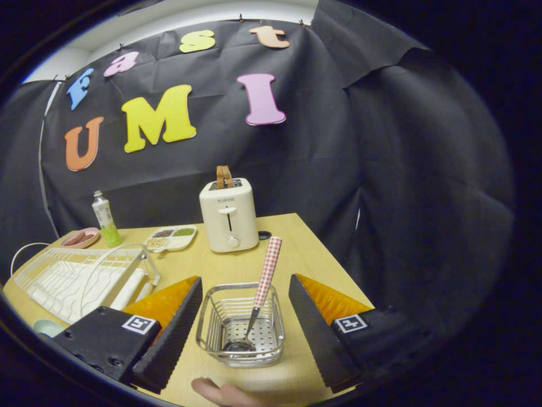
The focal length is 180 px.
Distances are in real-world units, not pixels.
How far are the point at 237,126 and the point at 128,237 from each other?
636 millimetres

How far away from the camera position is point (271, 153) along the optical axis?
67.0 centimetres

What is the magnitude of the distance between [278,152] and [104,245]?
30.69 inches

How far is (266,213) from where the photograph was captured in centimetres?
72.2

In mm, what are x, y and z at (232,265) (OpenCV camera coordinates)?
(-80, 153, 362)

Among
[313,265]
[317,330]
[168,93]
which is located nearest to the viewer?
[317,330]

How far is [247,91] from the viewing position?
1.926ft

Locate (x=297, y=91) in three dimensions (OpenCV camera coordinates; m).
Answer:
(0.130, -0.529, 0.613)

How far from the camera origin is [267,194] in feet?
2.310

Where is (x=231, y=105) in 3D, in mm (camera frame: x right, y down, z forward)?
(-138, -436, 598)

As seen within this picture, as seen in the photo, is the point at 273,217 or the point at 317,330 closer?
the point at 317,330

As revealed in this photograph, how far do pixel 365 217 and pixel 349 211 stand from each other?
83mm

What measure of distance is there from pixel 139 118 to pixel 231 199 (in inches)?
25.08

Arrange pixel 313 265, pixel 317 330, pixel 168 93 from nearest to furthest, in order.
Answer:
1. pixel 317 330
2. pixel 313 265
3. pixel 168 93

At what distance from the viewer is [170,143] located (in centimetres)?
59.4

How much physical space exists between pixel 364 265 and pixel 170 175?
37.49 inches

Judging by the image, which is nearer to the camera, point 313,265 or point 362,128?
point 313,265

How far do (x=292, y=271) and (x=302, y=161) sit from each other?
50.1cm

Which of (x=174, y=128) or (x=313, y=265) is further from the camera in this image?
(x=174, y=128)

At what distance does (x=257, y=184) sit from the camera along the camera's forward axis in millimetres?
689

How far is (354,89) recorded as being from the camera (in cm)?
56.8

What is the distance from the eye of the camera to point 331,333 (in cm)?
6.3

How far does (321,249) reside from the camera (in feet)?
1.349
